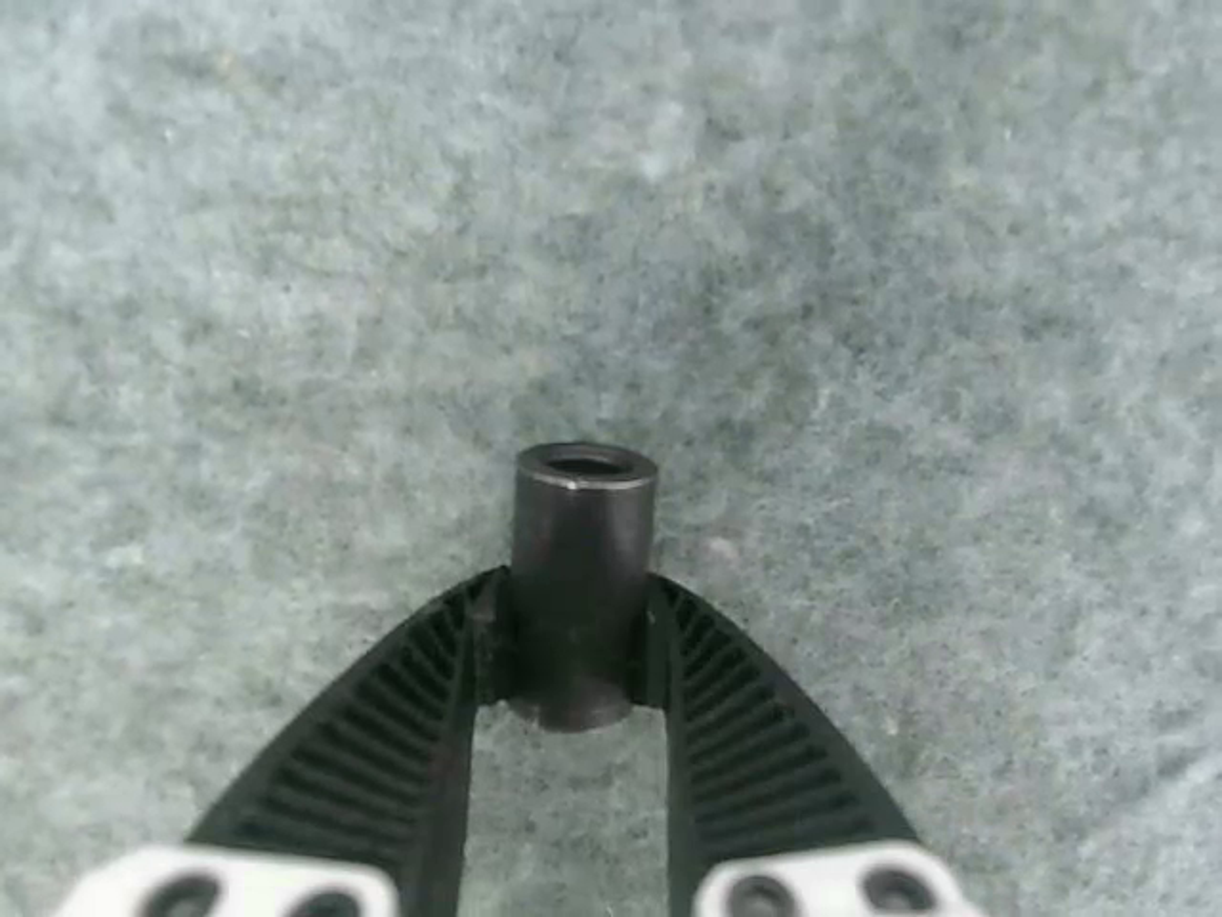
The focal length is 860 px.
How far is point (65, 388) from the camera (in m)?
0.123
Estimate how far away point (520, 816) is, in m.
0.136
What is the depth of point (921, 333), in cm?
12.9
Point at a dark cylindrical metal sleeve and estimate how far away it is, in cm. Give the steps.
Location: (583, 505)
Edge pixels: (570, 731), (588, 443)
Size in the image = √((588 - 570)² + (731 - 443)²) = 289 px
Actual size ≈ 4.0 cm
Depth = focal length · actual size / size in the image = 860 · 4.0 / 289 = 11.9 cm
